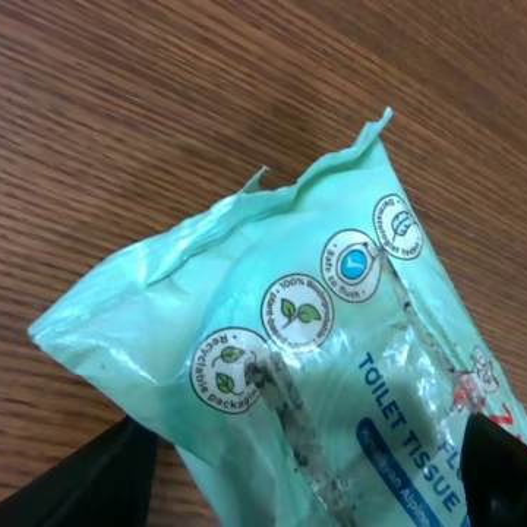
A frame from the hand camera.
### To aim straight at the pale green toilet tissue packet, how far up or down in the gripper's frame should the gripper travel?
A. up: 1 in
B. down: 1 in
A

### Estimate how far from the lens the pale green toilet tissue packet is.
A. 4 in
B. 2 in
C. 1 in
A

